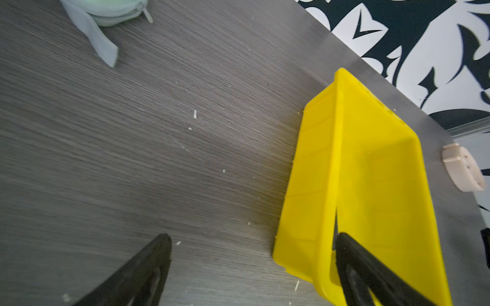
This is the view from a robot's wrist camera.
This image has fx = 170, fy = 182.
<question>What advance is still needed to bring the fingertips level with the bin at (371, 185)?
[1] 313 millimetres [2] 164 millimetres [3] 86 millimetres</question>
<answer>2</answer>
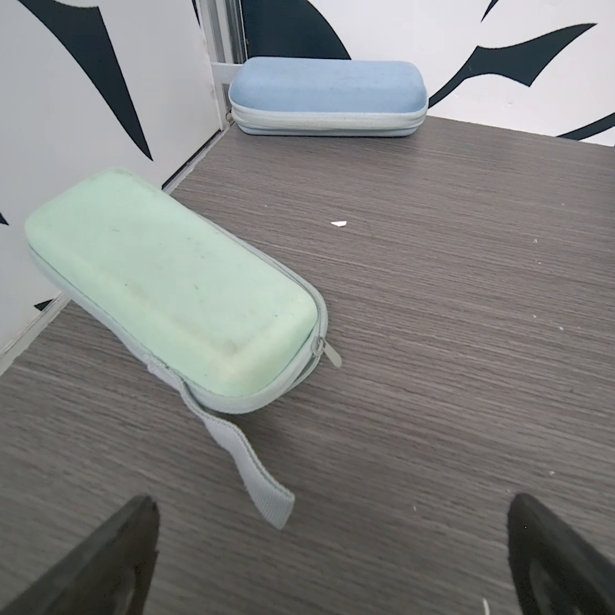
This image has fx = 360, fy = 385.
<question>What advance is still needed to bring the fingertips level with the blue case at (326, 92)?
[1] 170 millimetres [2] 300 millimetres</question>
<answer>2</answer>
